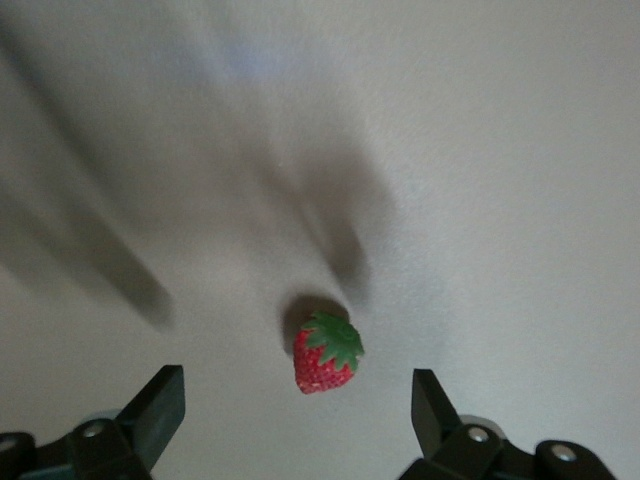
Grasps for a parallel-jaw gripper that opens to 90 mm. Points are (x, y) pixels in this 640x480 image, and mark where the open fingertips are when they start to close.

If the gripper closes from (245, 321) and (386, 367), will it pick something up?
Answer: Yes

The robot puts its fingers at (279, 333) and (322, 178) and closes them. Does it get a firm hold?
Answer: No

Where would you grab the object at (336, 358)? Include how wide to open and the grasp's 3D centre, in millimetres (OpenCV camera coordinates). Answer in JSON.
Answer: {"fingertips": [[264, 312], [371, 368]], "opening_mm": 61, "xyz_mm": [-1, 44, 176]}

